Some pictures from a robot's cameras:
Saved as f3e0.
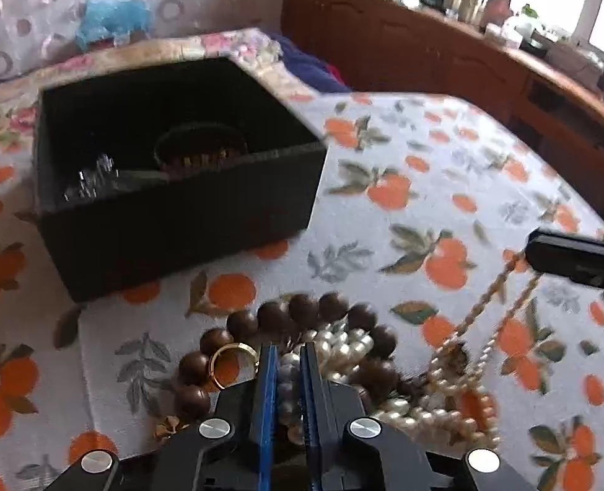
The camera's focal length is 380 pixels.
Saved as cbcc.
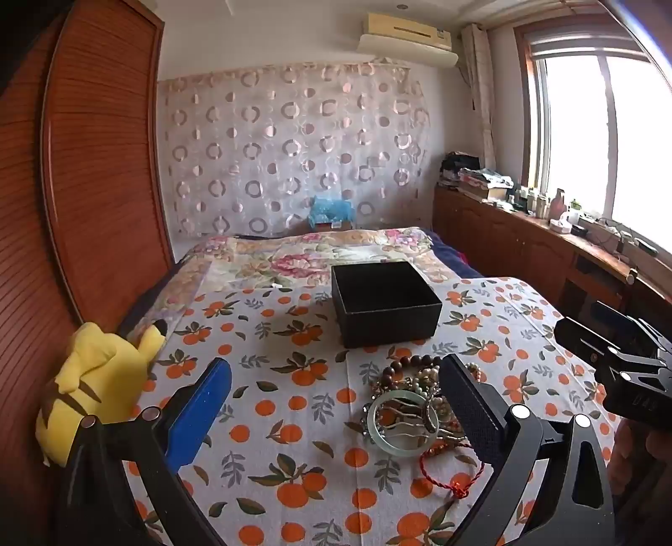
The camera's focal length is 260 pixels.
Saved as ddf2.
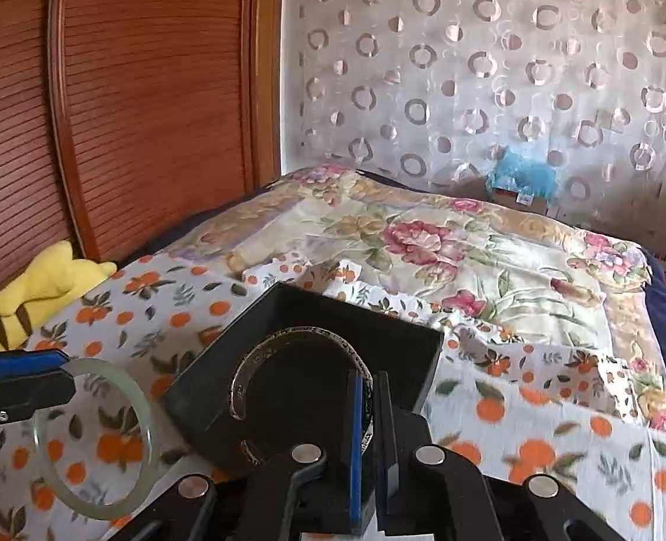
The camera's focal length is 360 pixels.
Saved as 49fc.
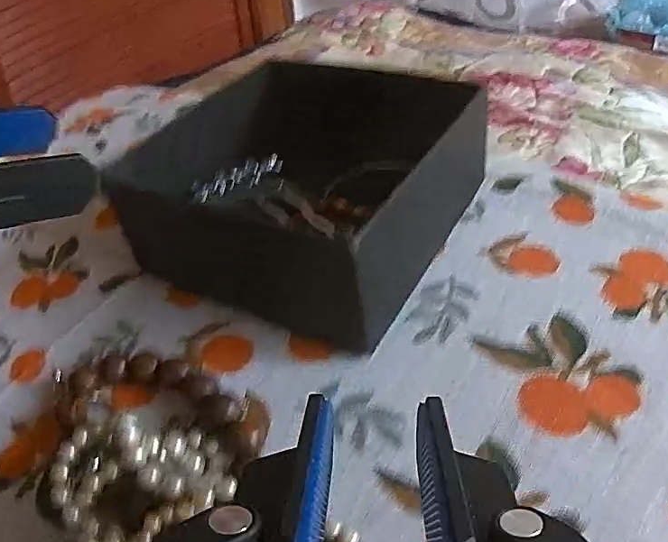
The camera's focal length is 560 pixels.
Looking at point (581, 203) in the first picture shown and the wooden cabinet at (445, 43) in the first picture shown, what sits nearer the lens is point (581, 203) in the first picture shown.
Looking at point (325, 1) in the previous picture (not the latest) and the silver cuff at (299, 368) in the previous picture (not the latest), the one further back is point (325, 1) in the previous picture (not the latest).
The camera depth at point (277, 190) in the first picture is 0.170m.
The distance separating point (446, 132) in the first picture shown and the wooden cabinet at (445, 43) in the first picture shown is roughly 1.176m.
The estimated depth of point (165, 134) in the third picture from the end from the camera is 1.519m.
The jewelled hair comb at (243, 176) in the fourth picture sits 0.268m from the camera.
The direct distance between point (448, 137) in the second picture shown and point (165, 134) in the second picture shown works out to 2.481m.
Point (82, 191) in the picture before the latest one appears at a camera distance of 0.725m.
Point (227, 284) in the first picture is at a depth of 0.175m.
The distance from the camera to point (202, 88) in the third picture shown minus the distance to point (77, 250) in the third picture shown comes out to 0.219m.
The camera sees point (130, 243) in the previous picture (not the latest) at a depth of 0.916m.
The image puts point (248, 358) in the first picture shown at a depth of 0.150m.
